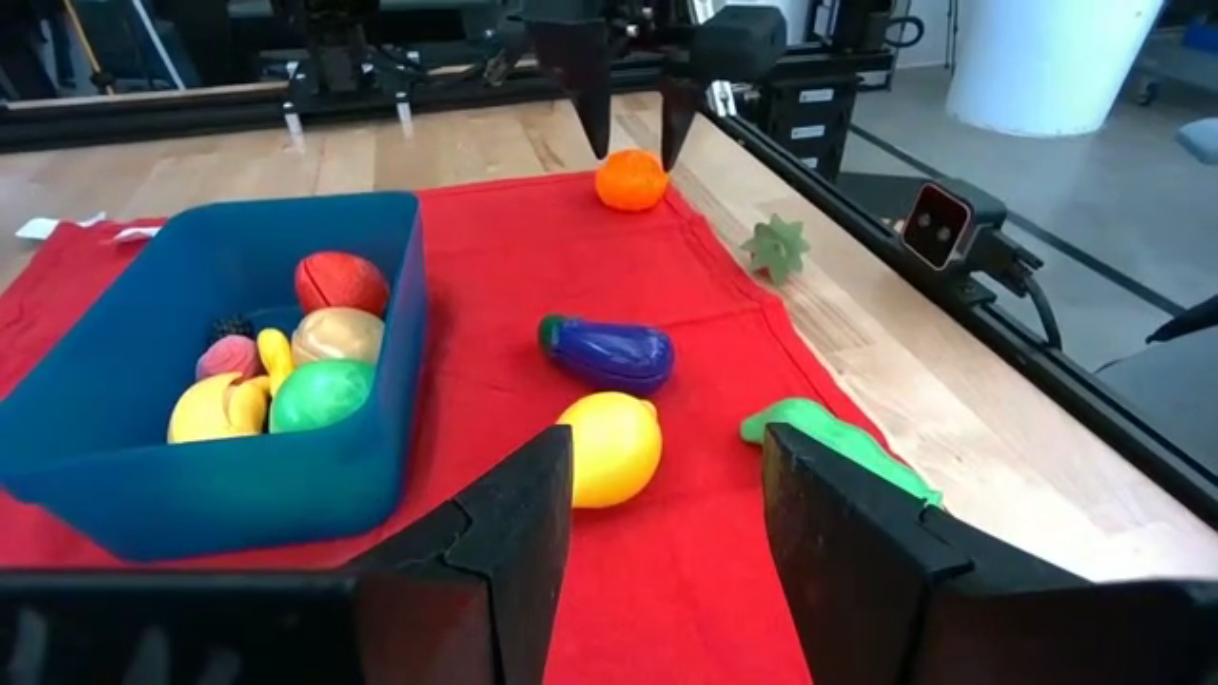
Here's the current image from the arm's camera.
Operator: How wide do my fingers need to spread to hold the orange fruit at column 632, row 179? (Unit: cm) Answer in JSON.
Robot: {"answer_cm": 5.2}
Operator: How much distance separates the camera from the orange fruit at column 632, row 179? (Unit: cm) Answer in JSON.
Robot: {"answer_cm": 44.6}
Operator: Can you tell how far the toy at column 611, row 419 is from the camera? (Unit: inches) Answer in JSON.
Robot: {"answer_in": 9.3}
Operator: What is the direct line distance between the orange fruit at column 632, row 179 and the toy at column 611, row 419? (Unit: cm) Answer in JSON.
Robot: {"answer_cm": 25.7}
